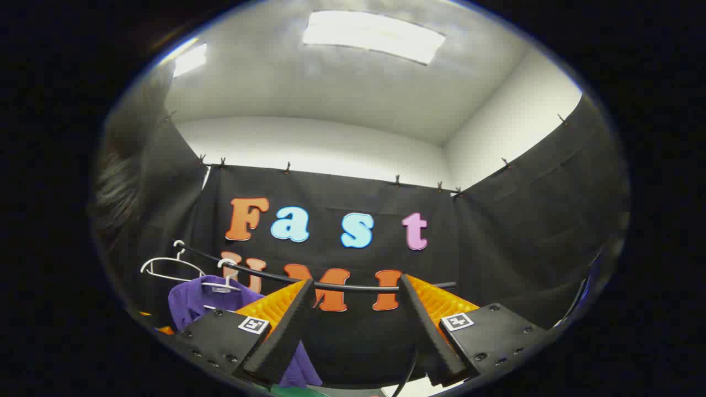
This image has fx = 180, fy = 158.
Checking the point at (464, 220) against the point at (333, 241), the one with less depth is the point at (333, 241).
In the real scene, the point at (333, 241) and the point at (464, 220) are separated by 106.5 cm, point to point.
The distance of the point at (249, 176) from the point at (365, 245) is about 98.9 cm.
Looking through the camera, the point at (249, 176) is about 112.0 cm away.
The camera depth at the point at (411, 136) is 260.7 cm.
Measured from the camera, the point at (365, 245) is 105.5 cm away.
